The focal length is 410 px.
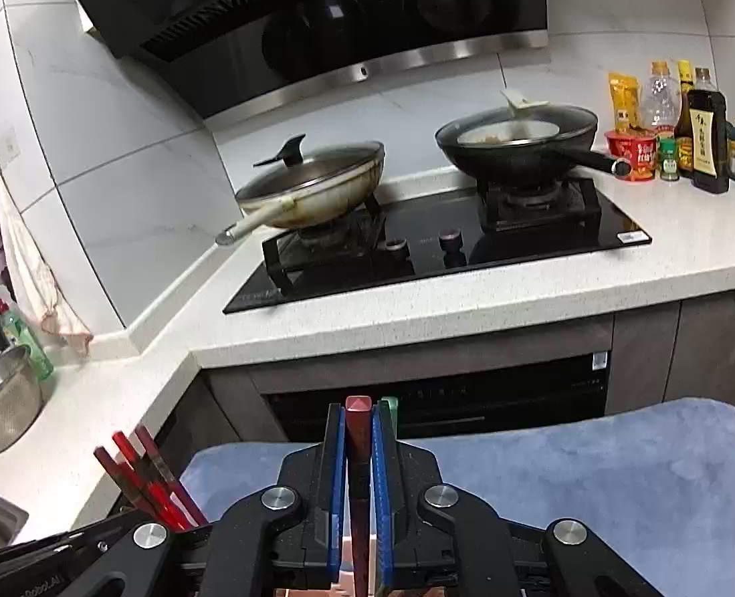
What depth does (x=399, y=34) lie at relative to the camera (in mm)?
787

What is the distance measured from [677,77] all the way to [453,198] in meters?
0.69

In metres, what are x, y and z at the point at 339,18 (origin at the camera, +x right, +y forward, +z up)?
(-0.058, 0.751, 0.610)

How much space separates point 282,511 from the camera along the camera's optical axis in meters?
0.07

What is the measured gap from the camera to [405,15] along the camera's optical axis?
29.24 inches

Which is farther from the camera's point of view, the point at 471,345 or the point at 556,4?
the point at 556,4

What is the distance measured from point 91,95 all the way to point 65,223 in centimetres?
28.5

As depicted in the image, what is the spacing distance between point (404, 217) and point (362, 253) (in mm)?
187

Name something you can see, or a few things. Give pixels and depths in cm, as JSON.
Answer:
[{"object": "dark red chopstick", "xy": [358, 421], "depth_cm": 11.1}]

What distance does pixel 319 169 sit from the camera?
29.58 inches

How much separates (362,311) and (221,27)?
703 mm

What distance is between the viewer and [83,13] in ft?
1.85

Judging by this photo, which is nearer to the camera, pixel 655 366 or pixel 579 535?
pixel 579 535

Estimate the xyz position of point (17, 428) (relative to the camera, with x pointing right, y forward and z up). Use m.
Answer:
(-0.667, 0.550, -0.239)

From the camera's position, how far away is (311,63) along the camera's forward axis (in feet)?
2.79

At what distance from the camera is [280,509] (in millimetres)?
73

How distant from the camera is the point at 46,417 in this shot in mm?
597

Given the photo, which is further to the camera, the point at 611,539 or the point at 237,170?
the point at 237,170
